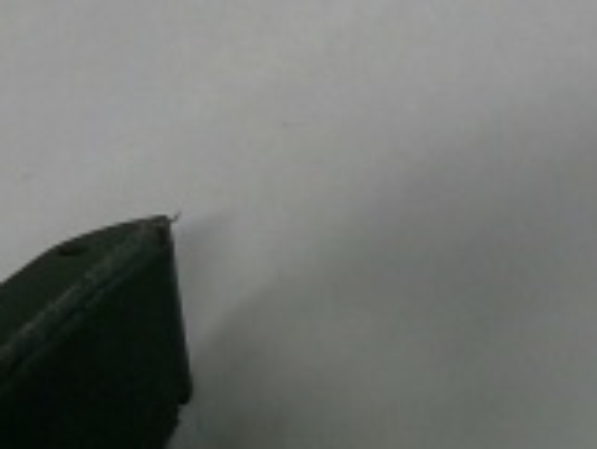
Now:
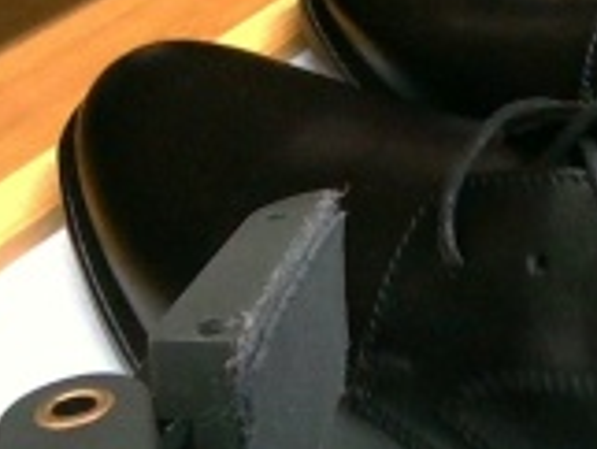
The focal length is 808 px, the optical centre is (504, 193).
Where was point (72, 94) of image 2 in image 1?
out of view
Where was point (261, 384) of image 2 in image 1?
on the gripper
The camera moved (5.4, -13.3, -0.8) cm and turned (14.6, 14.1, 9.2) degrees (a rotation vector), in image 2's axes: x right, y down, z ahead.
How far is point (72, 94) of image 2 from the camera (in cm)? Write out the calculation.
Match in image 1: out of view, so can't triangulate
Estimated depth ≈ 27.0 cm
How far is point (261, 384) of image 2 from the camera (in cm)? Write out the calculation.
Match in image 1: it moves with the camera, so can't triangulate
Estimated depth ≈ 7.1 cm
